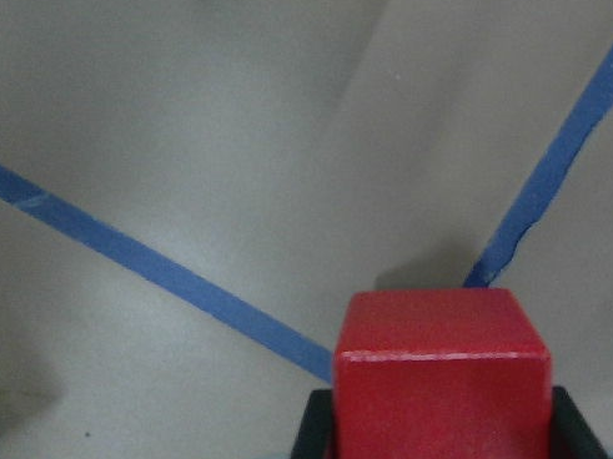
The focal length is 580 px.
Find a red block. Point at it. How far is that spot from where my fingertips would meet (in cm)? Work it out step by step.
Where the fingertips would meet: pixel (436, 419), depth ≈ 16.0 cm
Red block: pixel (445, 369), depth ≈ 13.0 cm
Forward = object depth - fingertip depth = 13.0 - 16.0 = -3.0 cm
Right of the fingertips ≈ 0.0 cm
Down from the fingertips ≈ -2.2 cm
Distance = sqrt(forward^2 + right^2 + down^2) = sqrt((-3.0)^2 + 0.0^2 + (-2.2)^2) = 3.7 cm
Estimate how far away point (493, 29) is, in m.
0.173
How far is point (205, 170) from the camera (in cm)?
18.4
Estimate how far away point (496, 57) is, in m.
0.174
